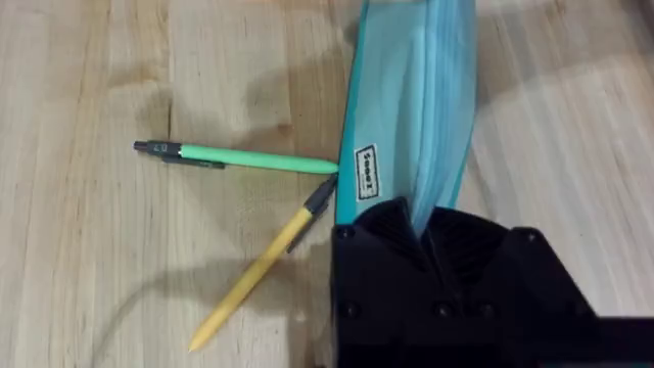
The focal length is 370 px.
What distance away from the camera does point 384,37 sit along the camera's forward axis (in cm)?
21.4

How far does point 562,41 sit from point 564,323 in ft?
1.002

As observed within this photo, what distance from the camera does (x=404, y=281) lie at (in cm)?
13.4

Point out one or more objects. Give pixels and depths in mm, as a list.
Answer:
- green pen (245,158): 264 mm
- yellow pen (260,271): 245 mm
- fabric (410,102): 192 mm

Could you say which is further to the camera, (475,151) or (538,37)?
(538,37)

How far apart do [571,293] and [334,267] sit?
0.278 ft

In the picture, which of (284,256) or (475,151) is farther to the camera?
(475,151)

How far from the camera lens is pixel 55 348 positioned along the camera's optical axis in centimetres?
23.1

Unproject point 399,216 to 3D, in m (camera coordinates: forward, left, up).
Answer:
(0.170, -0.034, -0.013)

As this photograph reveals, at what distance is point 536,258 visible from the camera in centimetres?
14.9

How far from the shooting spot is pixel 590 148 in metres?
0.293

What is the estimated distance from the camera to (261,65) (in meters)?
0.296

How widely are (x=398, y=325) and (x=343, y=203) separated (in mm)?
114

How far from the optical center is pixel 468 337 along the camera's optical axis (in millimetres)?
102

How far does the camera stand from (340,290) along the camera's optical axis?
13.0 cm

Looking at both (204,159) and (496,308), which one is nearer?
(496,308)

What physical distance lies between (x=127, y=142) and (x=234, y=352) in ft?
0.544

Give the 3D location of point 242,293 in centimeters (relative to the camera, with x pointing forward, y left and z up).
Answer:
(24.0, 5.2, -6.8)
